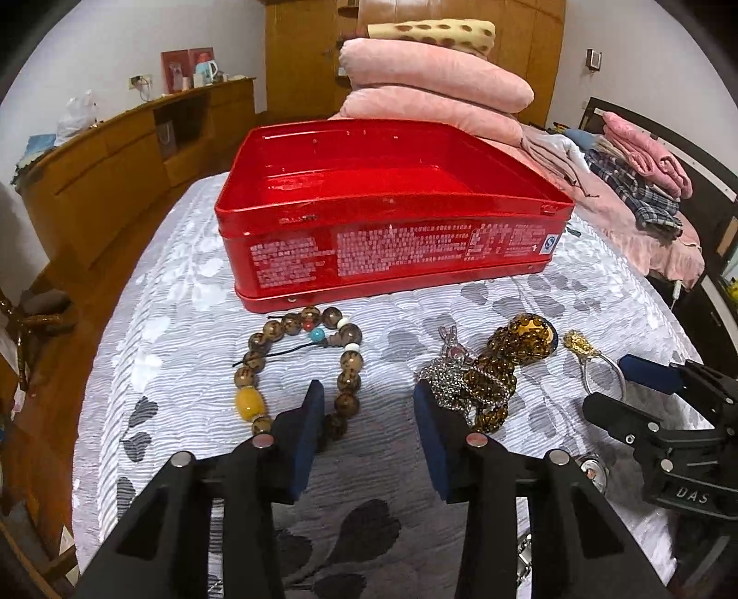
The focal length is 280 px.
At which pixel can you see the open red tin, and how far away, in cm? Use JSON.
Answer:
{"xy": [392, 222], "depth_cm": 13.9}

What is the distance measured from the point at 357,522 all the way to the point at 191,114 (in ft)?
7.853

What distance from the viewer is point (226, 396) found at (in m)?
0.124

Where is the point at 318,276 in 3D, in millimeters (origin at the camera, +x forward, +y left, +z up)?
(153, 27, 21)

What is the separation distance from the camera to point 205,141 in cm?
146.8

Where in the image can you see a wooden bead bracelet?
(299, 368)

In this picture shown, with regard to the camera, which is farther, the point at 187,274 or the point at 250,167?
the point at 250,167

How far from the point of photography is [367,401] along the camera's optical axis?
0.130m

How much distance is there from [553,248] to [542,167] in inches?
30.29

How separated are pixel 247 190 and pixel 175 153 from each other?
5.941 ft

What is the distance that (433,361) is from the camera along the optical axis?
0.145 meters

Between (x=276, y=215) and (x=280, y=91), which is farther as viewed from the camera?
(x=280, y=91)

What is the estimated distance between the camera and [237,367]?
136 millimetres

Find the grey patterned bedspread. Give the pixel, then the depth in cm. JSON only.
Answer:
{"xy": [185, 323], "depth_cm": 15.1}

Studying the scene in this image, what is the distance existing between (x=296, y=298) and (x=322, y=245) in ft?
0.123

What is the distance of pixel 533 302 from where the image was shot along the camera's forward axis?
0.602 feet

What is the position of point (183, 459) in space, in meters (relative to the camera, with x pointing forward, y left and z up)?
(0.061, 0.054, -0.042)

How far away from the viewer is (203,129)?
4.929ft

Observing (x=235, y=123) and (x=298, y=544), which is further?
(x=235, y=123)

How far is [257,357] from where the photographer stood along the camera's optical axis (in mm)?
133
